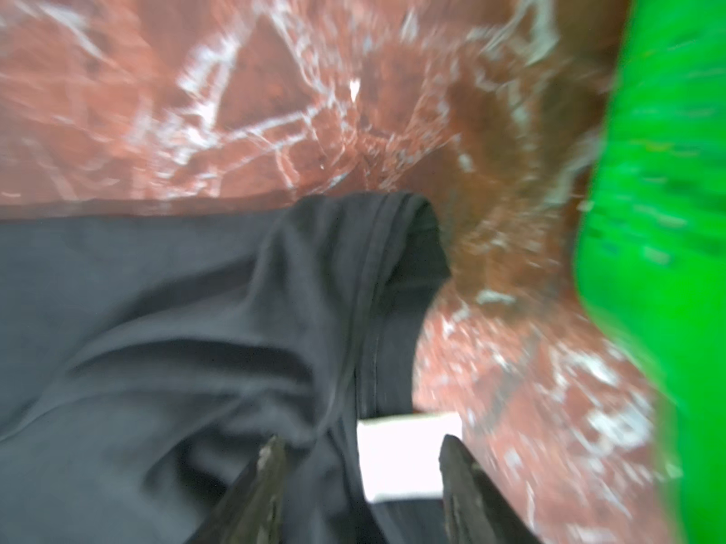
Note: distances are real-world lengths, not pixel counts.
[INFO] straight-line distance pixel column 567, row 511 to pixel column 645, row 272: 5.0 in
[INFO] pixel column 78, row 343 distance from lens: 5.6 in
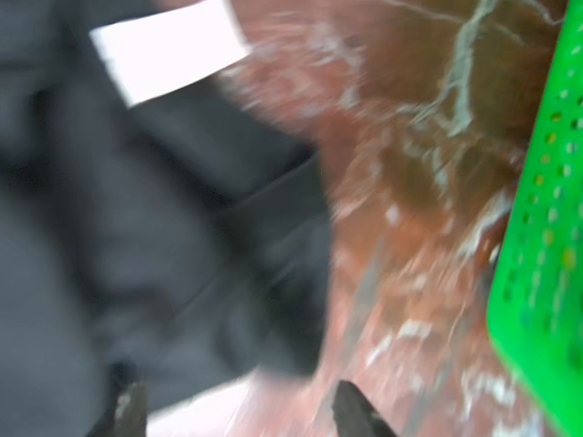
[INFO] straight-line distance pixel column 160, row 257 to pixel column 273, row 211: 2.1 in
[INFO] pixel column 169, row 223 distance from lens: 5.4 in
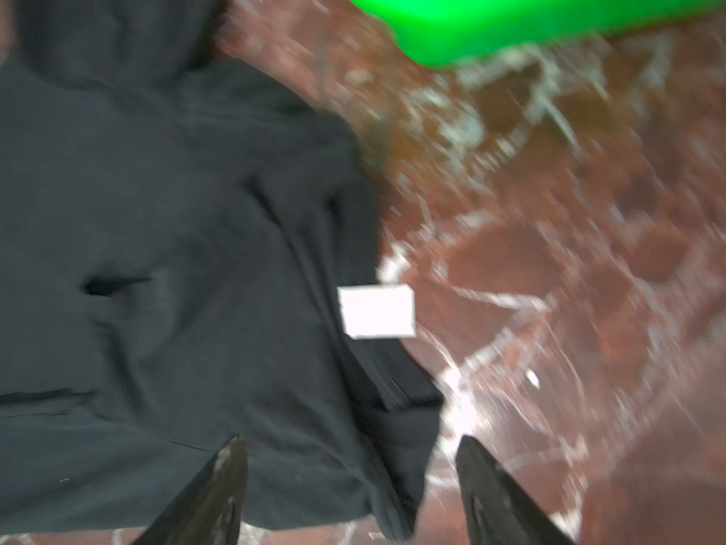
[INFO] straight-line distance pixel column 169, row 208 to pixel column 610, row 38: 12.4 in
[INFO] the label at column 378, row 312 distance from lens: 8.4 in
